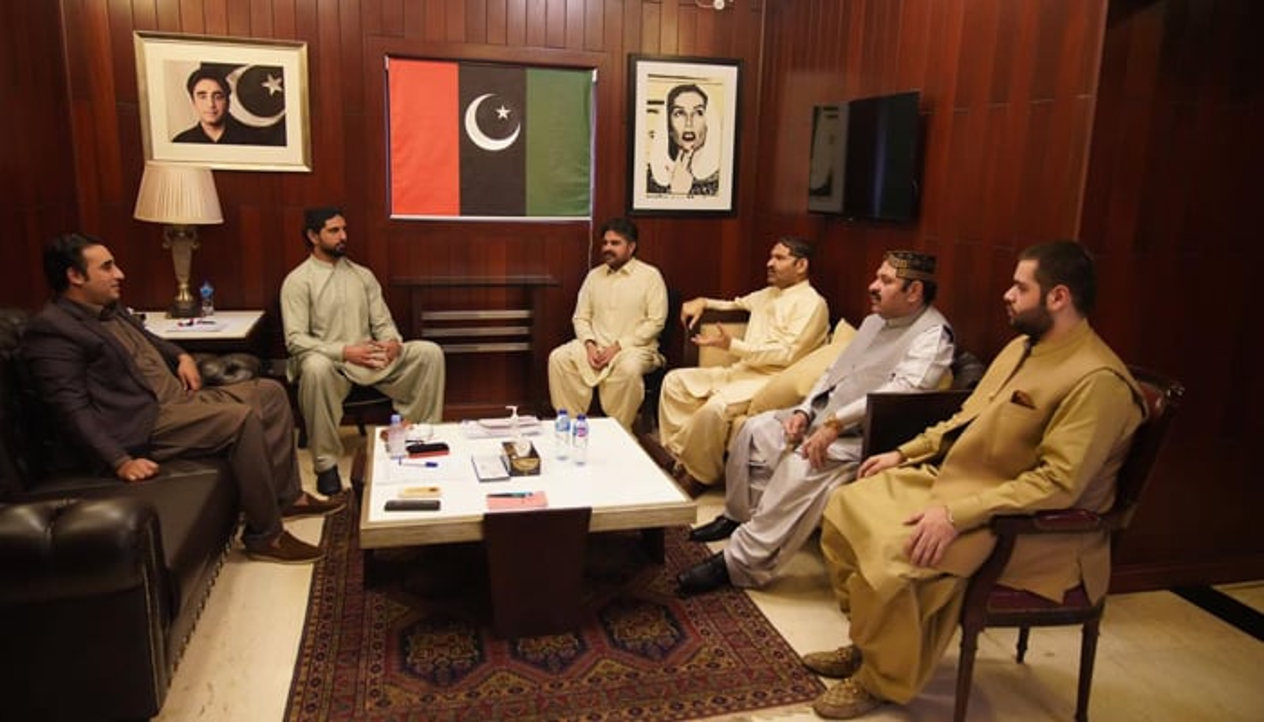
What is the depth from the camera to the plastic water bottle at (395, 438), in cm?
325.2
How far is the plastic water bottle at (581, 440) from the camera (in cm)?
321.3
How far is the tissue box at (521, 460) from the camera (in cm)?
306.1
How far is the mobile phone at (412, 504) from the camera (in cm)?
273.0
